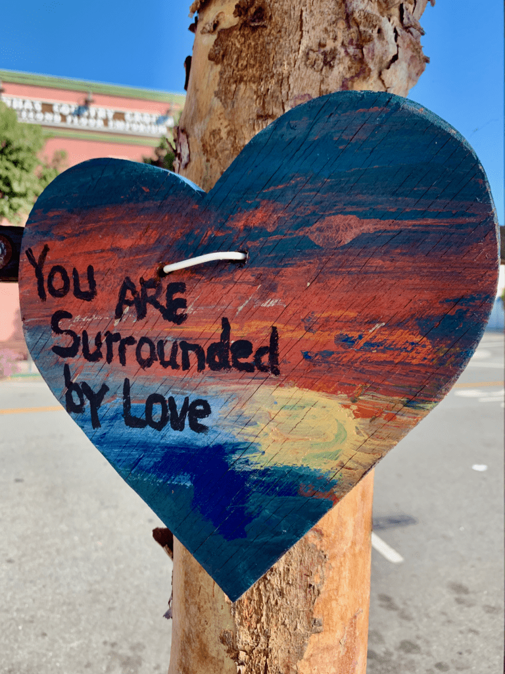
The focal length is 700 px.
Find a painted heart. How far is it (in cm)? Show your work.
Location: (267, 322)
Opposite edges: (93, 440), (477, 160)
Size in the image = sqrt((477 - 93)**2 + (440 - 160)**2) = 475 px
Actual size ~ 28.2 cm
Depth = focal length * actual size / size in the image = 700 * 28.2 / 475 = 41.6 cm
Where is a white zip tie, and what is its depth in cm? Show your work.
Location: (203, 260)
Opposite edges: (163, 268), (246, 253)
Size in the image = sqrt((246 - 163)**2 + (268 - 253)**2) = 84 px
Actual size ~ 5.0 cm
Depth = focal length * actual size / size in the image = 700 * 5.0 / 84 = 41.7 cm
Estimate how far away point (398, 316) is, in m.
0.394
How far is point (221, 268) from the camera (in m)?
0.419
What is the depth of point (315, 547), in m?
0.478
